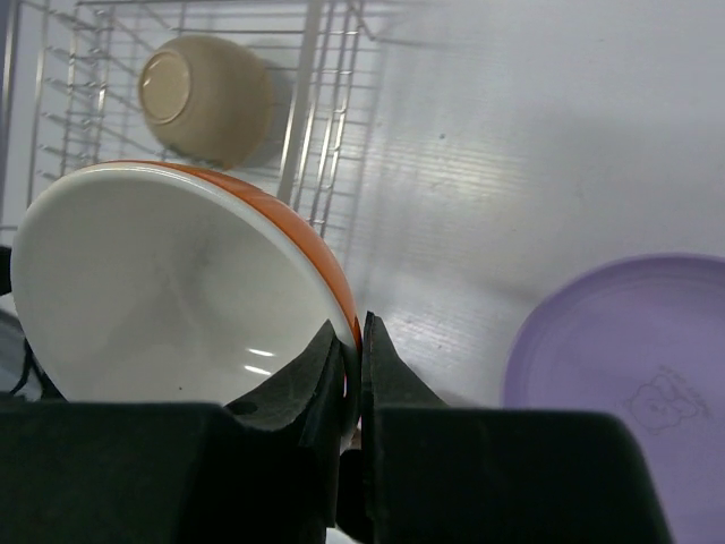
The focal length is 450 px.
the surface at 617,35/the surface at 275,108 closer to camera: surface at 617,35
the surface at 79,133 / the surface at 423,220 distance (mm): 452
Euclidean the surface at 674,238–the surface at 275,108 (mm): 333
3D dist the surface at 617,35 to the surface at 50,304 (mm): 349
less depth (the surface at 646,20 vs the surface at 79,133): surface at 646,20
